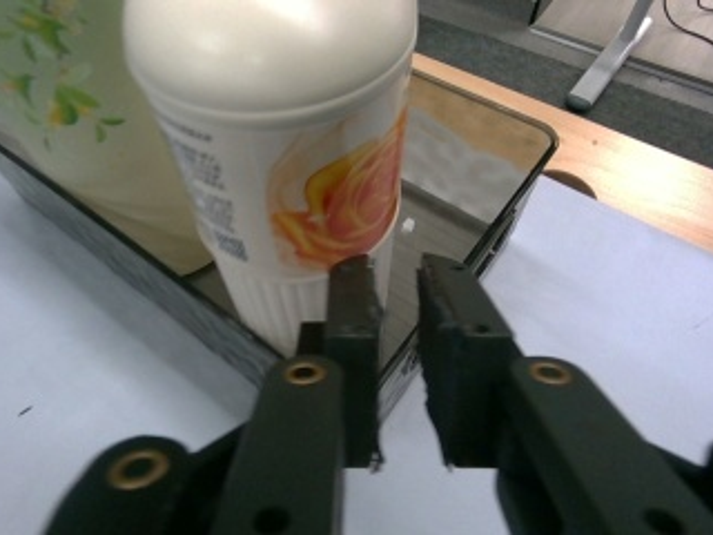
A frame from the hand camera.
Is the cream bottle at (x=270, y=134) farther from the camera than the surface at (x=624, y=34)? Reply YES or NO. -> NO
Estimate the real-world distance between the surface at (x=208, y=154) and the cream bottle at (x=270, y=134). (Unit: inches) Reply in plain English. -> About 0.6 in, straight-line.
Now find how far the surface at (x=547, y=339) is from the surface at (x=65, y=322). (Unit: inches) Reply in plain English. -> Best guess: 9.6 in.
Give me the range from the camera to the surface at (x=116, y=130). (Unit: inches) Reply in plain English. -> Somewhere near 6.8 in.
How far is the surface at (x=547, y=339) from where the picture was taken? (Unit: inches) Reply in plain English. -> I'd say 9.4 in.
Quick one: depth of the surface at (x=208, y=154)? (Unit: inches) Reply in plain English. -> The depth is 3.8 in.
